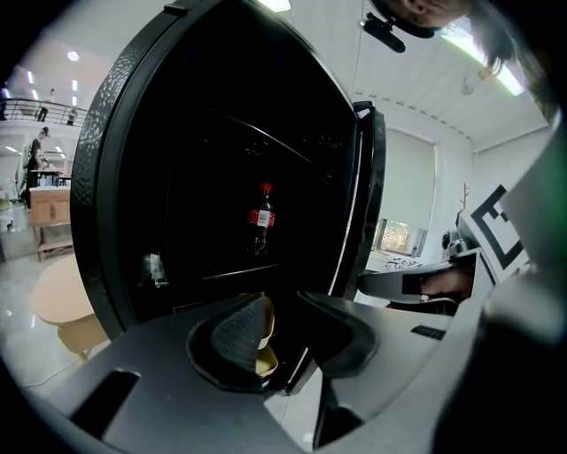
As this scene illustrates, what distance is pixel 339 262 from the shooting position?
0.26 meters

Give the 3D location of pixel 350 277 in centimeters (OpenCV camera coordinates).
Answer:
(13.9, 10.3, 24.9)

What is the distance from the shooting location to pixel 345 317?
5.7 centimetres

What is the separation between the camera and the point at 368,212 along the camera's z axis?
9.07 inches

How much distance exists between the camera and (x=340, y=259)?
10.23 inches

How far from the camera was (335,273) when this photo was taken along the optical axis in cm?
26.4

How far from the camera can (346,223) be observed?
250 mm

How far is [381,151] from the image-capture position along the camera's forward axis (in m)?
0.20

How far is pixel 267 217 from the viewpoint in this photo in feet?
0.89

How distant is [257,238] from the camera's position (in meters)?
0.28
